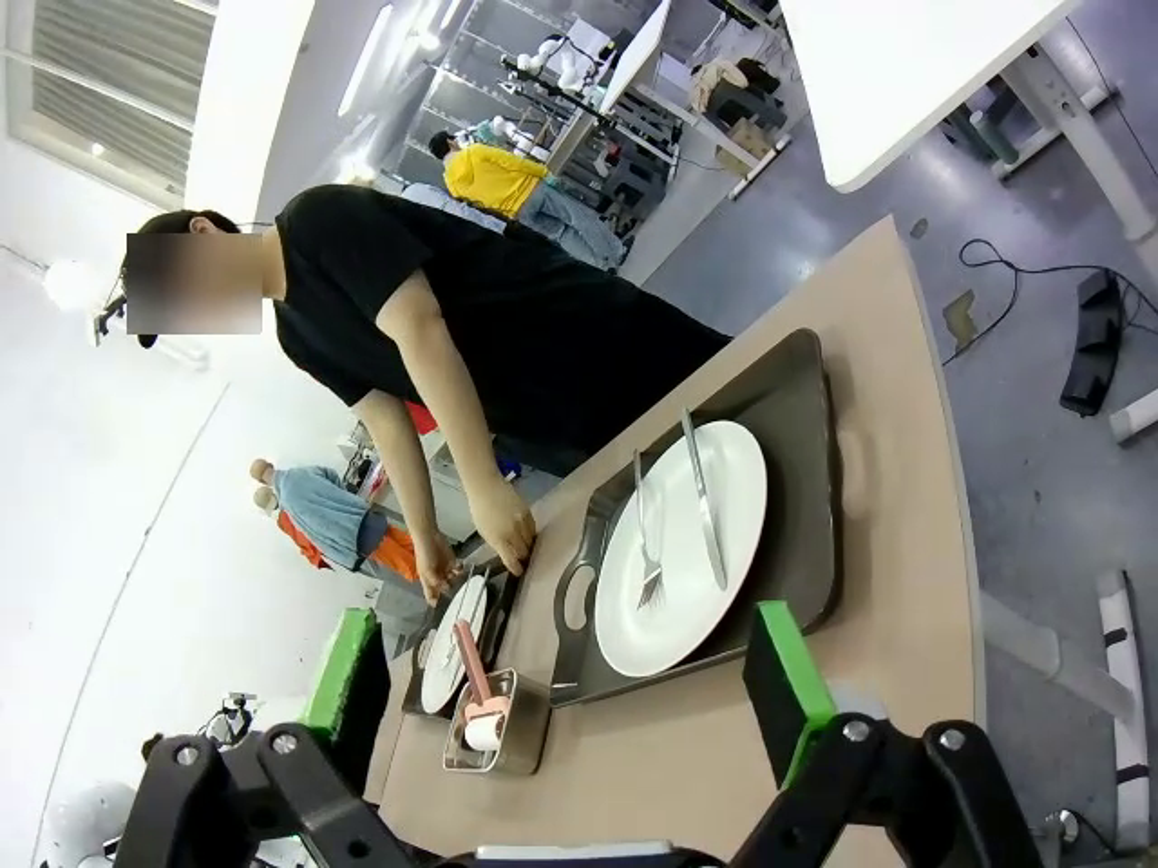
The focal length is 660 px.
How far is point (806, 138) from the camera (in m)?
2.823
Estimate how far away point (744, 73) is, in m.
3.078
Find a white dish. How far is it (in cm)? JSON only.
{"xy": [645, 641], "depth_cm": 58.4}
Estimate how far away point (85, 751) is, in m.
3.109
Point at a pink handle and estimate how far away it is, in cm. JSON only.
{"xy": [476, 664], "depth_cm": 77.4}
